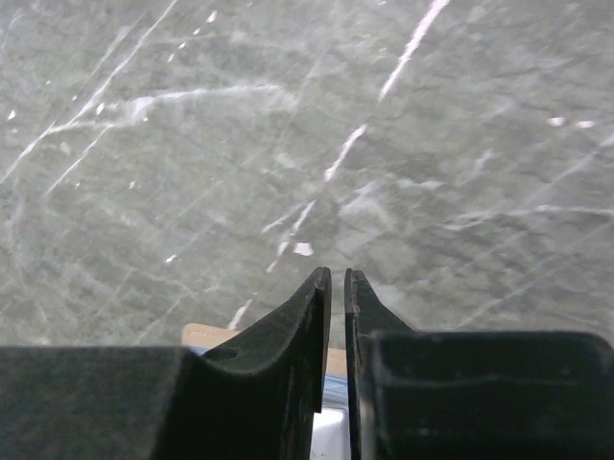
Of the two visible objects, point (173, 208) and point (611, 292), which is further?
point (173, 208)

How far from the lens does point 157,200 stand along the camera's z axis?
23.0cm

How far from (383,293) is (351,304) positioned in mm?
81

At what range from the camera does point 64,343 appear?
253 mm

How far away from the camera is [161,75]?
0.230 m

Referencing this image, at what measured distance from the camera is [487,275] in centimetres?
16.7

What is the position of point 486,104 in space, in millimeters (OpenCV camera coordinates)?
(76, -53, 167)

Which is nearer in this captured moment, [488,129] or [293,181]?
[488,129]

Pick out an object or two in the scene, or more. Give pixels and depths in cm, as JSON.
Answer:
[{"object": "white card", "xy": [333, 436], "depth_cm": 18.3}]

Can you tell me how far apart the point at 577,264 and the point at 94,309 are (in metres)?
0.244

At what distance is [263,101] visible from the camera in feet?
0.678

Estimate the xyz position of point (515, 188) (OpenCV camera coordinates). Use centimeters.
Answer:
(8.6, -1.7, 16.3)

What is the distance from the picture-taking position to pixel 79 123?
0.251 metres

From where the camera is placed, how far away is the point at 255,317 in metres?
0.207

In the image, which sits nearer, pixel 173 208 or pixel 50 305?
pixel 173 208

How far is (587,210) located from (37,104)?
0.979 feet

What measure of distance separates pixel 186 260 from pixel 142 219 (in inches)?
1.38

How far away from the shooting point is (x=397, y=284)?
0.181 m
